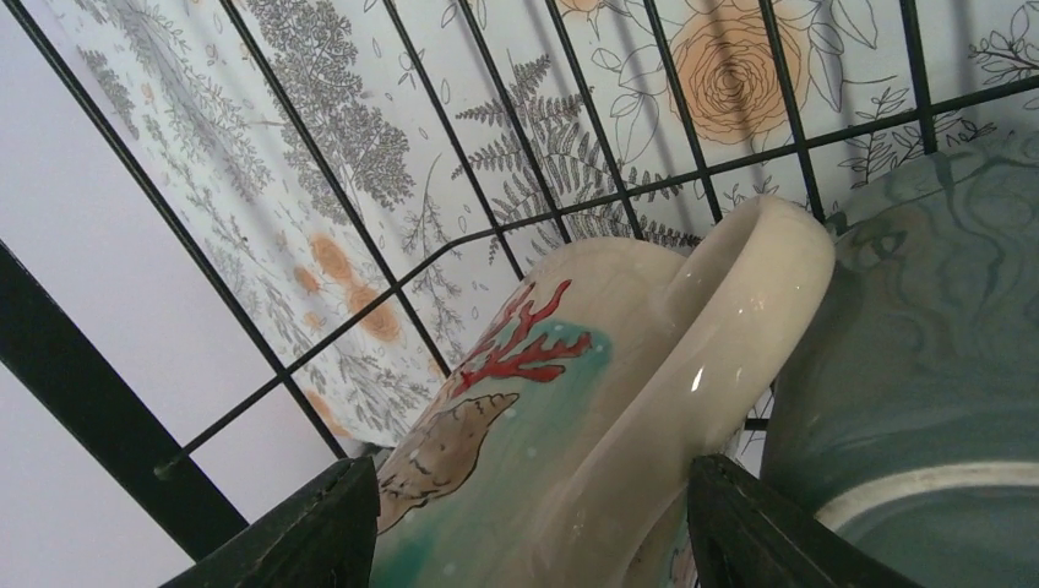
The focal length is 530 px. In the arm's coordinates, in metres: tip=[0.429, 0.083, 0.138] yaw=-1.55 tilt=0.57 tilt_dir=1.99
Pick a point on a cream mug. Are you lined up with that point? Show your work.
Cream mug: pixel (615, 374)
Spot straight below the gripper: (657, 291)
Gap right in the picture ≈ 0.000 m
Gap up in the picture ≈ -0.007 m
Picture right, in the arm's axes = (cos(yaw), sin(yaw)) = (cos(-1.55), sin(-1.55)) = (0.021, -1.000)
Picture up, in the arm's axes = (-sin(yaw), cos(yaw)) = (1.000, 0.021)
Move = gap right · picture right + gap up · picture up = 0.000 · (0.021, -1.000) + (-0.007) · (1.000, 0.021) = (-0.007, 0.000) m
Goal = tip + move = (0.429, 0.083) + (-0.007, 0.000) = (0.422, 0.083) m
Length of the move = √((-0.007)² + 0.000²) = 0.007 m
Lined up (within 0.02 m)? 0.007 < 0.02, so yes
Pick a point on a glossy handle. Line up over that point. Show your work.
Glossy handle: pixel (751, 278)
Spot straight below the gripper: (657, 291)
Gap right in the picture ≈ 0.023 m
Gap up in the picture ≈ 0.027 m
Picture right, in the arm's axes = (cos(yaw), sin(yaw)) = (cos(-1.55), sin(-1.55)) = (0.021, -1.000)
Picture up, in the arm's axes = (-sin(yaw), cos(yaw)) = (1.000, 0.021)
Move = gap right · picture right + gap up · picture up = 0.023 · (0.021, -1.000) + 0.027 · (1.000, 0.021) = (0.027, -0.022) m
Goal = tip + move = (0.429, 0.083) + (0.027, -0.022) = (0.456, 0.061) m
Length of the move = √(0.027² + (-0.022)²) = 0.035 m
Lined up before moving (within 0.02 m)? 0.035 ≥ 0.02, so no
